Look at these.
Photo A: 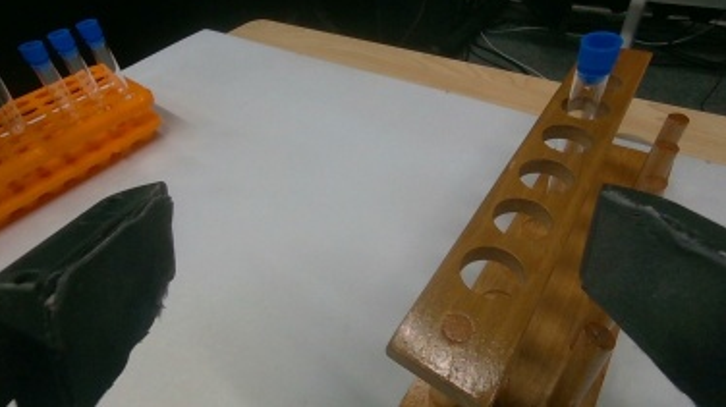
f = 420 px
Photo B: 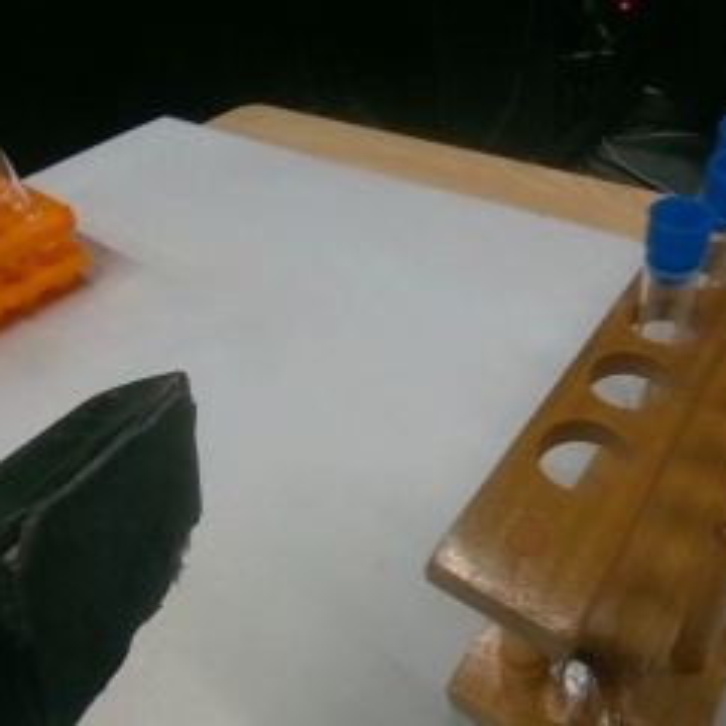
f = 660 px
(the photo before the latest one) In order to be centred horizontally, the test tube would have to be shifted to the right.
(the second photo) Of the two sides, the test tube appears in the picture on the right.
